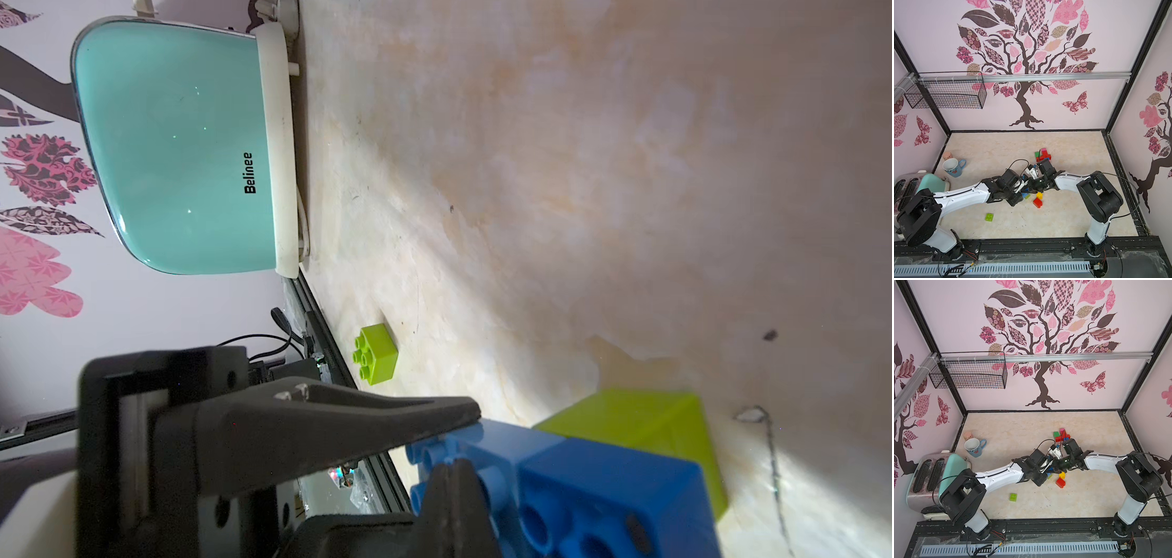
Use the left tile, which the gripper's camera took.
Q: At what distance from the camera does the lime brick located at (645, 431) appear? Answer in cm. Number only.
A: 9.3
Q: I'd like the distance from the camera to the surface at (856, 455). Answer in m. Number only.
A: 0.076
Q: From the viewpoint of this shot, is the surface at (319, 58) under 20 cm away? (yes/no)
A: no
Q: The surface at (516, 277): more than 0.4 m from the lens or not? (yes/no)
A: no
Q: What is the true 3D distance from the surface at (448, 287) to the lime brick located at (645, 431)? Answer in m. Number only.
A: 0.128
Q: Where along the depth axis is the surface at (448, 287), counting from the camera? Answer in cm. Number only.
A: 20.6
